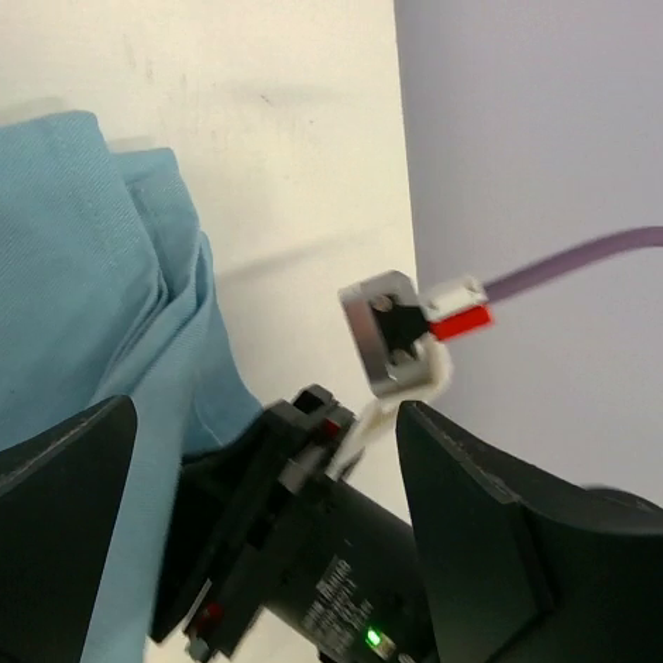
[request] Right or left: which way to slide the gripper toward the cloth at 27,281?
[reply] Left.
